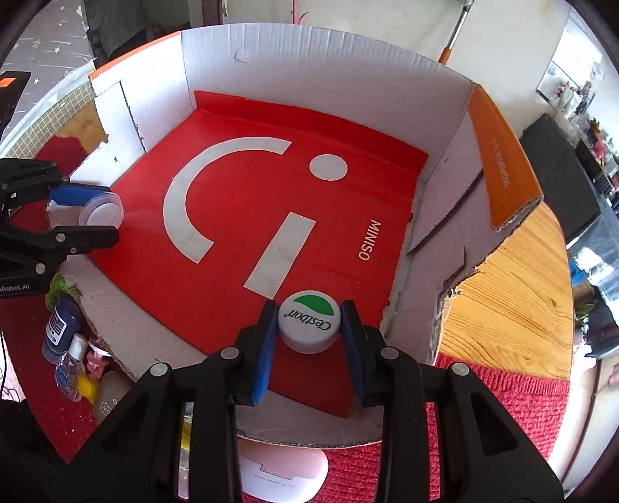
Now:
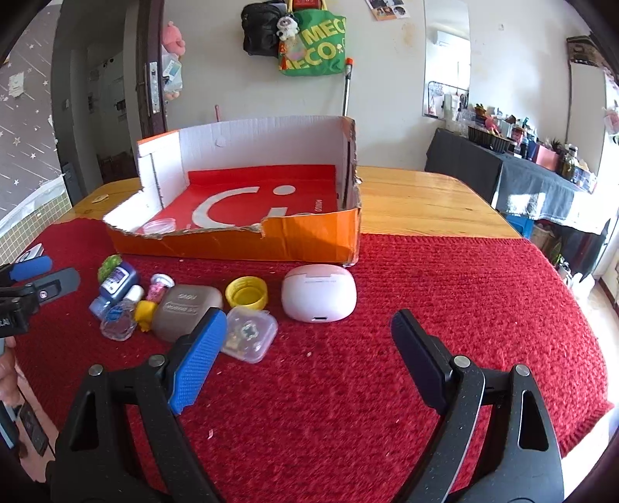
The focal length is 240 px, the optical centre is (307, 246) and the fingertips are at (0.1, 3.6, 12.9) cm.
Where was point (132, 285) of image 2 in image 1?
[73, 334]
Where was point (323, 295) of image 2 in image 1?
[274, 497]
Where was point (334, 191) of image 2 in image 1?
[409, 206]
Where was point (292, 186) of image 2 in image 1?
[344, 162]
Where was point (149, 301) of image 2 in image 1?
[88, 379]
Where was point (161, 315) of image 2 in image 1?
[99, 410]
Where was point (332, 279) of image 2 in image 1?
[291, 484]
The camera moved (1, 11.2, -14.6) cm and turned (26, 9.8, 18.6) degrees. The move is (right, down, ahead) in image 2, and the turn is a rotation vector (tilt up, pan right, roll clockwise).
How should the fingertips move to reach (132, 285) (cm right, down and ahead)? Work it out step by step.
In image 1: (73, 334)
Lens distortion: too large to triangulate
Depth by eye ≈ 17.1 cm
Right of the camera ≈ -15.7 cm
Down from the camera ≈ 3.5 cm
Offset = (right, down, depth) - fingertips = (-15.7, 3.5, 17.1) - (0.1, 3.6, 12.9) = (-15.8, -0.1, 4.2) cm
Between the fingers? no
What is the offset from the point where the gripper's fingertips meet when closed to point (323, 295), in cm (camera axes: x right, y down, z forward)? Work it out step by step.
In image 1: (274, 497)
Lens distortion: too large to triangulate
Depth by eye ≈ 15.5 cm
Right of the camera = (x - centre x) · depth / focal length = (323 - 307) · 15.5 / 240 = 1.0 cm
Down from the camera = (y - centre y) · depth / focal length = (295 - 246) · 15.5 / 240 = 3.2 cm
Offset = (right, down, depth) - fingertips = (1.0, 3.2, 15.5) - (0.1, 3.6, 12.9) = (0.9, -0.4, 2.6) cm
Between the fingers? no
